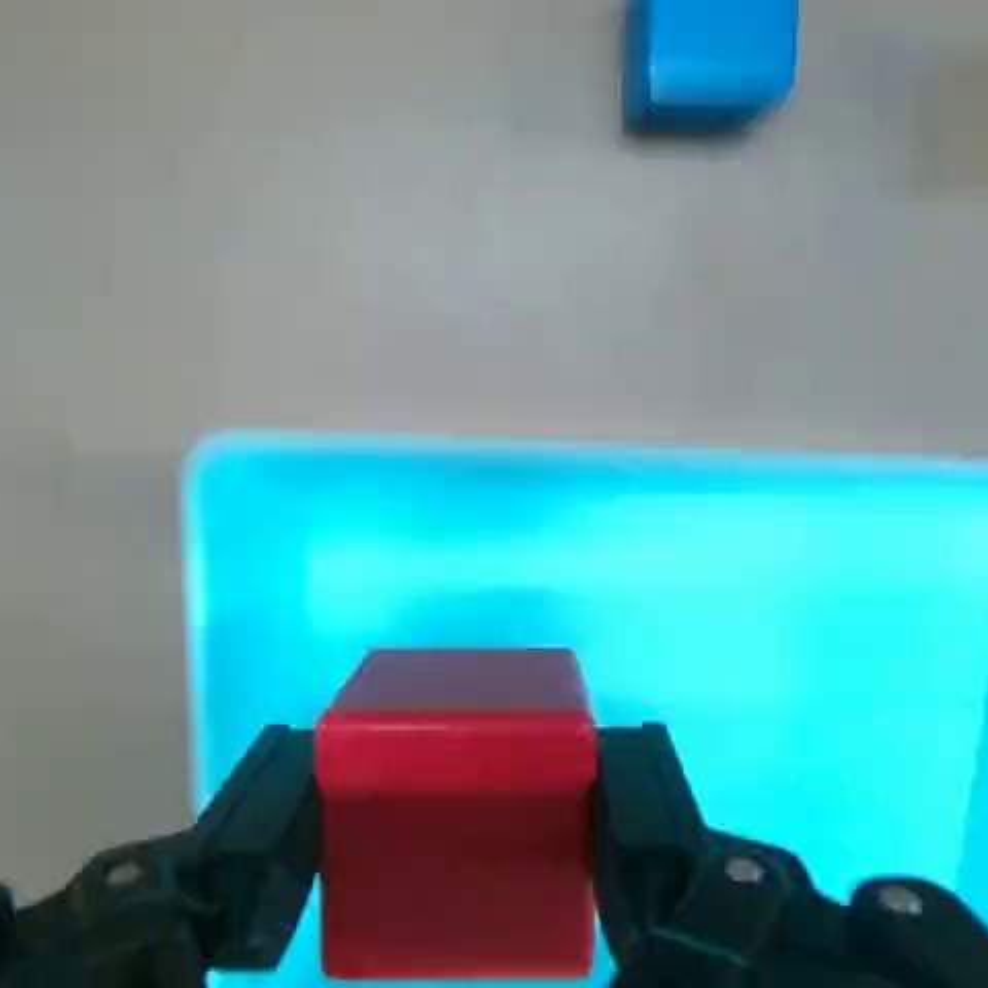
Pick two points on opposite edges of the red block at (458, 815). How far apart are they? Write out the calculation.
True size ≈ 4.2 cm
Endpoints: (320, 815), (589, 815)
Size in pixels = 589 − 320 = 269 px
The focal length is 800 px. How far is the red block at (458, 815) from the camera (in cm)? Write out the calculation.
Depth = focal length × true size ÷ size in pixels = 800 × 4.2 ÷ 269 = 12.5 cm
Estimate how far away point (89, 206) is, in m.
0.304
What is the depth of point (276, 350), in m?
0.316
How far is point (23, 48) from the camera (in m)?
0.293
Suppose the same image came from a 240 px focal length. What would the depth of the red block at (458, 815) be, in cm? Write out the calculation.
Depth = focal length × true size ÷ size in pixels = 240 × 4.2 ÷ 269 = 3.7 cm
